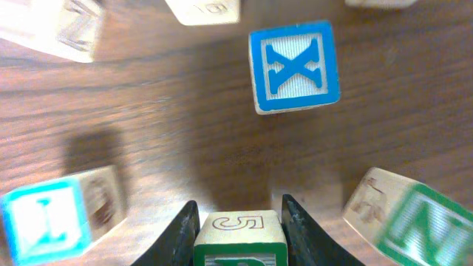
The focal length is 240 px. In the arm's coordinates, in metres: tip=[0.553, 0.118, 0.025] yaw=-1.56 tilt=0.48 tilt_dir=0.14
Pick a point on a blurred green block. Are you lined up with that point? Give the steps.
Blurred green block: at (414, 221)
Spot straight below the gripper: (233, 219)
Offset right in the picture ≈ 0.066 m
Offset up in the picture ≈ 0.003 m
Picture right, in the arm's axes = (cos(yaw), sin(yaw)) = (cos(-1.56), sin(-1.56)) = (0.011, -1.000)
Picture up, in the arm's axes = (-sin(yaw), cos(yaw)) = (1.000, 0.011)
Move = offset right × picture right + offset up × picture up = 0.066 × (0.011, -1.000) + 0.003 × (1.000, 0.011) = (0.004, -0.066) m
Target = tip + move = (0.553, 0.118) + (0.004, -0.066) = (0.557, 0.052) m
Distance to move = √(0.004² + (-0.066)²) = 0.066 m
Lined up (within 0.02 m)? 0.066 ≥ 0.02, so no
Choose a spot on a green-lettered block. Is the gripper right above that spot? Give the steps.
Green-lettered block: at (238, 236)
Spot straight below the gripper: (233, 219)
Offset right in the picture ≈ 0.003 m
Offset up in the picture ≈ 0.001 m
Picture right, in the arm's axes = (cos(yaw), sin(yaw)) = (cos(-1.56), sin(-1.56)) = (0.011, -1.000)
Picture up, in the arm's axes = (-sin(yaw), cos(yaw)) = (1.000, 0.011)
Move = offset right × picture right + offset up × picture up = 0.003 × (0.011, -1.000) + 0.001 × (1.000, 0.011) = (0.001, -0.003) m
Target = tip + move = (0.553, 0.118) + (0.001, -0.003) = (0.554, 0.115) m
Distance to move = √(0.001² + (-0.003)²) = 0.003 m
Lined up (within 0.02 m)? 0.003 < 0.02, so yes
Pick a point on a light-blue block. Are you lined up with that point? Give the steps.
Light-blue block: at (47, 221)
Spot straight below the gripper: (233, 219)
Offset right in the picture ≈ -0.073 m
Offset up in the picture ≈ -0.001 m
Picture right, in the arm's axes = (cos(yaw), sin(yaw)) = (cos(-1.56), sin(-1.56)) = (0.011, -1.000)
Picture up, in the arm's axes = (-sin(yaw), cos(yaw)) = (1.000, 0.011)
Move = offset right × picture right + offset up × picture up = -0.073 × (0.011, -1.000) + (-0.001) × (1.000, 0.011) = (-0.002, 0.073) m
Target = tip + move = (0.553, 0.118) + (-0.002, 0.073) = (0.551, 0.191) m
Distance to move = √((-0.002)² + 0.073²) = 0.073 m
Lined up (within 0.02 m)? 0.073 ≥ 0.02, so no
